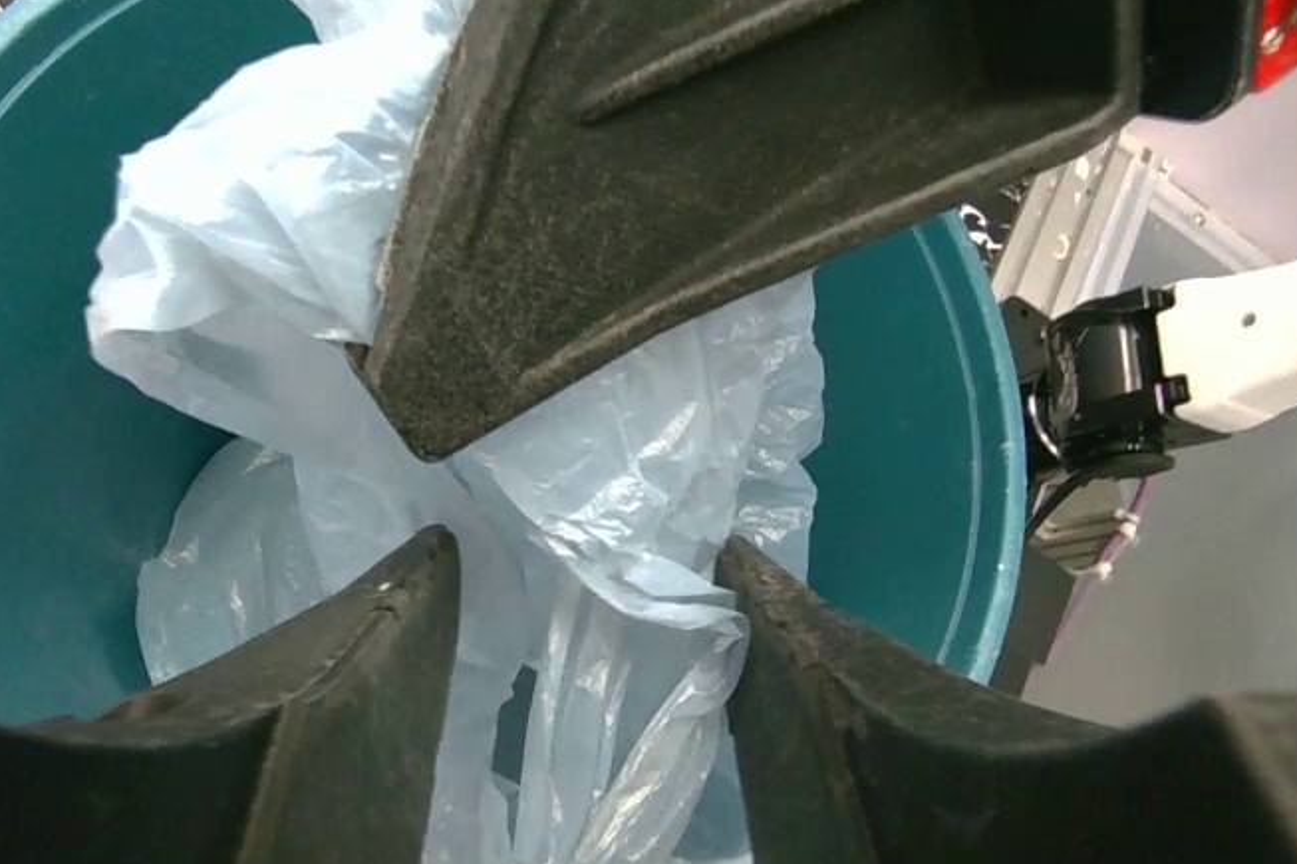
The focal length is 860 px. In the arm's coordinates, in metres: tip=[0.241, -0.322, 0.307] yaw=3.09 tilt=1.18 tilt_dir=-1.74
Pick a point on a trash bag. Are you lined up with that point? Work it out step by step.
Trash bag: at (590, 505)
Where the gripper would land, going straight down: (582, 547)
Offset right in the picture ≈ -0.011 m
Offset up in the picture ≈ -0.002 m
Picture right, in the arm's axes = (cos(yaw), sin(yaw)) = (cos(3.09), sin(3.09)) = (-0.999, 0.052)
Picture up, in the arm's axes = (-sin(yaw), cos(yaw)) = (-0.052, -0.999)
Move = offset right × picture right + offset up × picture up = -0.011 × (-0.999, 0.052) + (-0.002) × (-0.052, -0.999) = (0.011, 0.001) m
Goal = tip + move = (0.241, -0.322) + (0.011, 0.001) = (0.252, -0.321) m
Length of the move = √(0.011² + 0.001²) = 0.011 m
Lined up (within 0.02 m)? 0.011 < 0.02, so yes
